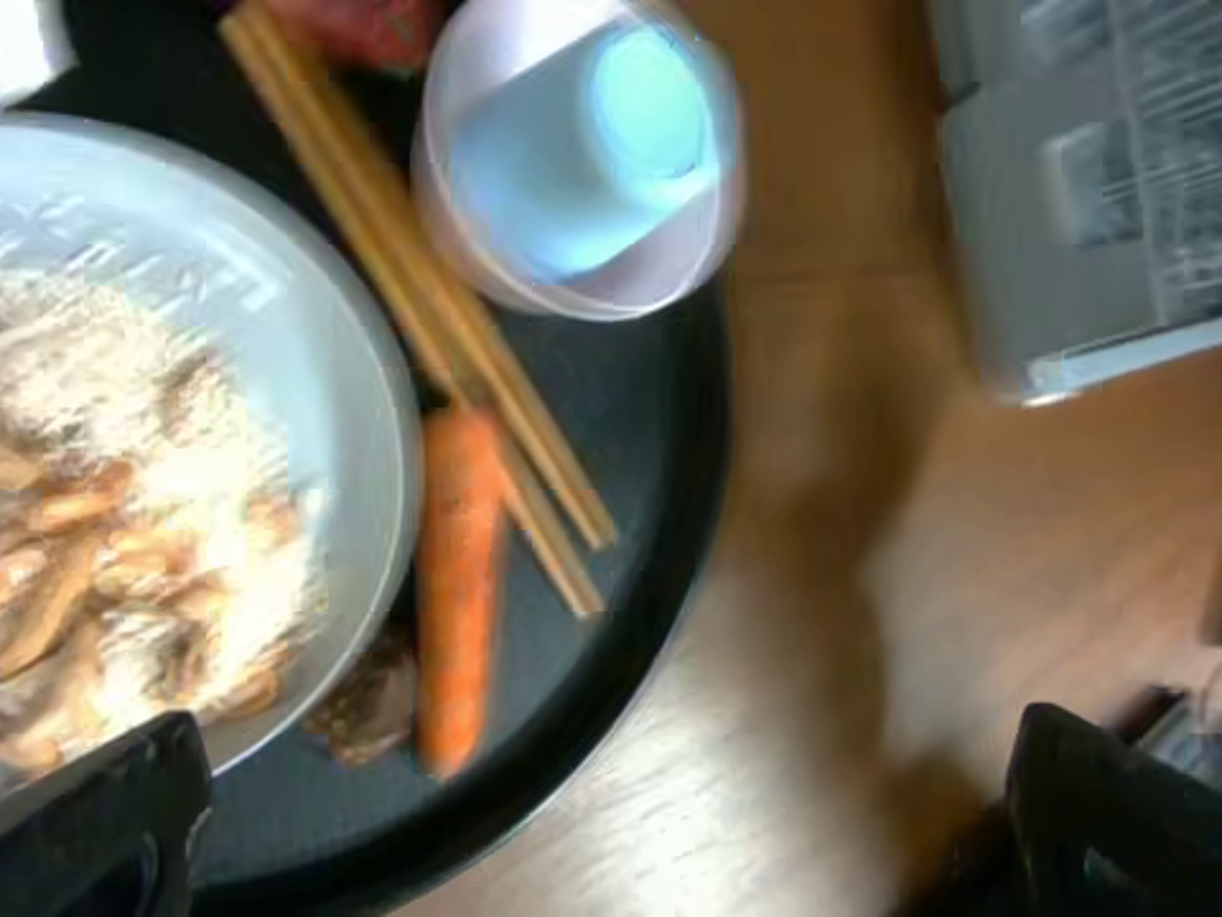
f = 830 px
- I want to know how far the carrot is from the camera.
- 27.6 centimetres
- Width of the carrot greater than 5 centimetres?
- no
- I'd like the real length of the carrot, please.
- 12.3 centimetres
- How far into the scene is the white plate located at [62, 192], counting from the camera?
- 23.5 centimetres
